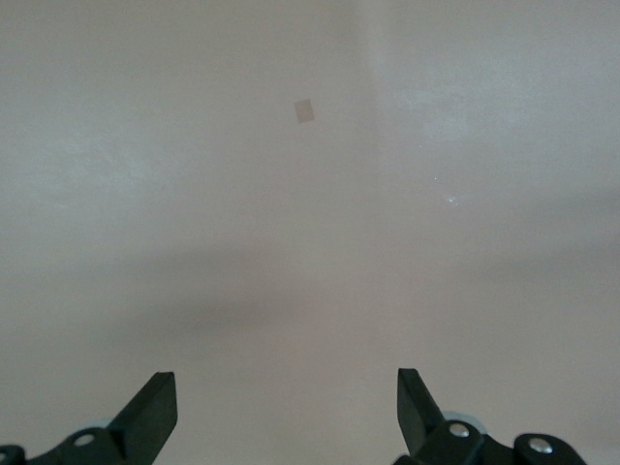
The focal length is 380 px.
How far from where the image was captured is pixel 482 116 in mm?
518

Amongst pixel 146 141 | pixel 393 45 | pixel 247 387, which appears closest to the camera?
pixel 393 45

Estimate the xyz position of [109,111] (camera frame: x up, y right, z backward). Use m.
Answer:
(0.178, -0.290, -0.532)

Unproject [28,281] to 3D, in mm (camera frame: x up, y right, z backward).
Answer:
(-70, -444, -581)

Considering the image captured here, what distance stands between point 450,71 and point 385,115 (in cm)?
10.6

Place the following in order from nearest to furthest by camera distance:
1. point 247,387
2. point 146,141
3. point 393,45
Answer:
point 393,45
point 146,141
point 247,387

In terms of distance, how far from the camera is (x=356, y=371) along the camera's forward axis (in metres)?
0.59

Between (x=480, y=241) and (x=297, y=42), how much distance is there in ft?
1.25

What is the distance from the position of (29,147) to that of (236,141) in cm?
30.6

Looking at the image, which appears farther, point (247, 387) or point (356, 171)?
point (247, 387)

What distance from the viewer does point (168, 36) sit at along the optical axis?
0.51 meters

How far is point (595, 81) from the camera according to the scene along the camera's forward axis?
1.657 feet

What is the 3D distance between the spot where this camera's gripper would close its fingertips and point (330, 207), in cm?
39.8

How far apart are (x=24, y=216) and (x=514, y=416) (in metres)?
0.82

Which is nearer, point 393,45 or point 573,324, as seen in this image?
point 393,45

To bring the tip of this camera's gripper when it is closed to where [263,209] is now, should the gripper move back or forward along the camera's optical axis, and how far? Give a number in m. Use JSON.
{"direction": "forward", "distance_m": 0.386}

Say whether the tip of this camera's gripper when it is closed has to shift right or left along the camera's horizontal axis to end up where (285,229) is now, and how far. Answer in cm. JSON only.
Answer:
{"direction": "left", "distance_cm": 3.0}

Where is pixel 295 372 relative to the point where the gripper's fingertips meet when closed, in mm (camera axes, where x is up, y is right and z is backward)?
(-153, -17, -429)

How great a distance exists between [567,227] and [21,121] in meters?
0.80

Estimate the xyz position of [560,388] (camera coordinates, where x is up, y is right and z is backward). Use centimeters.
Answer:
(-23.9, 38.9, -58.5)

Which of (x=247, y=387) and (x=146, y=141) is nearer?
(x=146, y=141)

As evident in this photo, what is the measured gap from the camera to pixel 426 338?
1.892 ft

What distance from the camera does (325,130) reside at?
52.8cm

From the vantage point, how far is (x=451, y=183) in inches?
21.06

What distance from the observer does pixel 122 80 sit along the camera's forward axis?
524mm

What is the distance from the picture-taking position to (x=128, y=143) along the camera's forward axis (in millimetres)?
539

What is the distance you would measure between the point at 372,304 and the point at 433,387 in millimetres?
171
